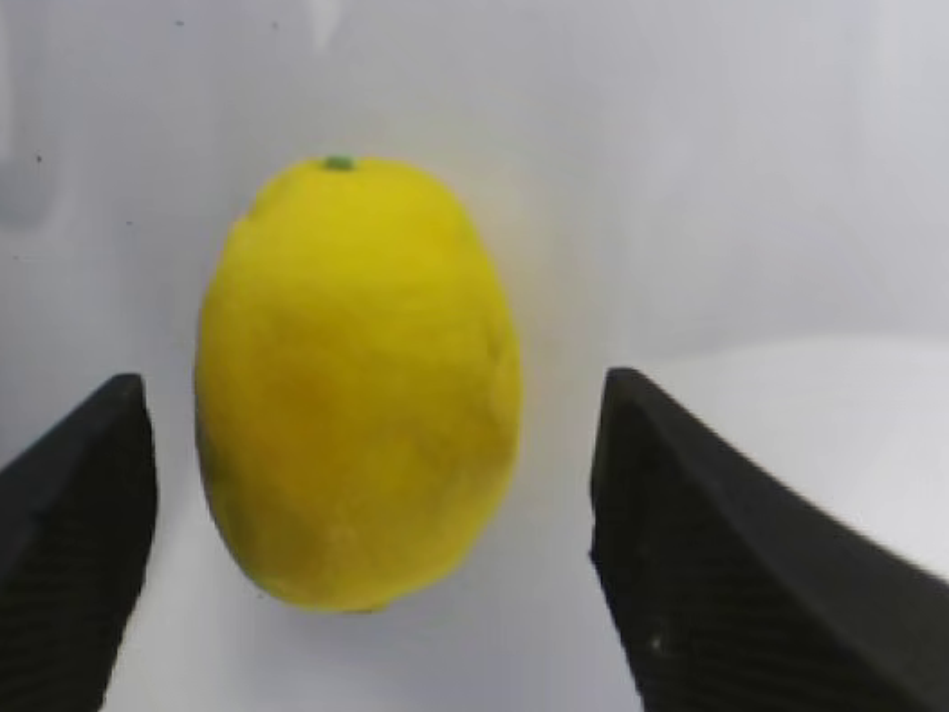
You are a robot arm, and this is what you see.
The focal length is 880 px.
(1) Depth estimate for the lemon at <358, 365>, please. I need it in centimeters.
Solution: 11.3
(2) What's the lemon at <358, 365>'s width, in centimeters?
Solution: 4.6
